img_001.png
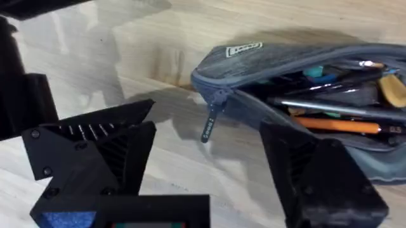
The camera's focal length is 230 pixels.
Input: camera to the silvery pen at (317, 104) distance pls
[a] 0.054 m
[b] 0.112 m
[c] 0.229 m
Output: c
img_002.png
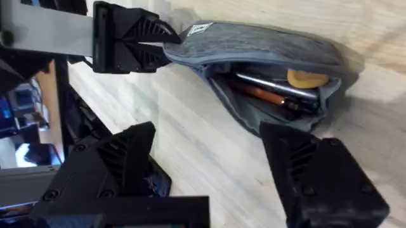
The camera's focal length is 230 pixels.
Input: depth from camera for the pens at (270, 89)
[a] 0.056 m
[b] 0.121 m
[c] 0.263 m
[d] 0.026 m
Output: c
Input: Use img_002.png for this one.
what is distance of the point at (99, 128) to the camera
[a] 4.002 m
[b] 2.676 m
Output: b
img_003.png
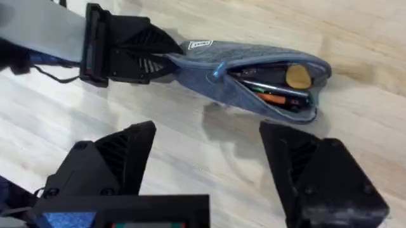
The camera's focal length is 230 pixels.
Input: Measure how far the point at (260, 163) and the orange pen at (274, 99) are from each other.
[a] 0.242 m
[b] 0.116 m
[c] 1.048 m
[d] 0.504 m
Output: b
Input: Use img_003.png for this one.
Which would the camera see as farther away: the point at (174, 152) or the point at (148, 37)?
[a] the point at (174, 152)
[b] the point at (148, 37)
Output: a
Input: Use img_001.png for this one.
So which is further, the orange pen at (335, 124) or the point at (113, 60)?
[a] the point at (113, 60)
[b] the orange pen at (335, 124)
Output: a
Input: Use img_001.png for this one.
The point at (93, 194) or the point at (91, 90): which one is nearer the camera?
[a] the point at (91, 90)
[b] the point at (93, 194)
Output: b
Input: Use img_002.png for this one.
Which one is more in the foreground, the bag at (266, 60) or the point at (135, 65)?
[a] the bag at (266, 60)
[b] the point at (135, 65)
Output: a
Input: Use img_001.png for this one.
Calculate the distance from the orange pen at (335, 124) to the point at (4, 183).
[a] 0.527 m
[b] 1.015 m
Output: a
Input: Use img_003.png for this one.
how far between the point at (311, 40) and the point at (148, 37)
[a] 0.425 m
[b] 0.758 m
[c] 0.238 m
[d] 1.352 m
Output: c
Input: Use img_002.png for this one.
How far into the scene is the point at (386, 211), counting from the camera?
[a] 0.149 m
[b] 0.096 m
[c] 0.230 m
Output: b
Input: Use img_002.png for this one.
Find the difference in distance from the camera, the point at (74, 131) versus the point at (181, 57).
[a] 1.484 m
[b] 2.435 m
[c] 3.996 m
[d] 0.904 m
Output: b
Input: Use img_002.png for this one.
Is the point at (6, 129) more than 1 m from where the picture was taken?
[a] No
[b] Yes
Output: b
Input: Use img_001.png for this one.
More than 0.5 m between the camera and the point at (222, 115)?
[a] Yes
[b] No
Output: b
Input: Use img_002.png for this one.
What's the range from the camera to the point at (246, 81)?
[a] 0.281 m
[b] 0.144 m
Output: a
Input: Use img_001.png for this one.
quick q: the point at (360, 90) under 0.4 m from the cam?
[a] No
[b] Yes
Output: b
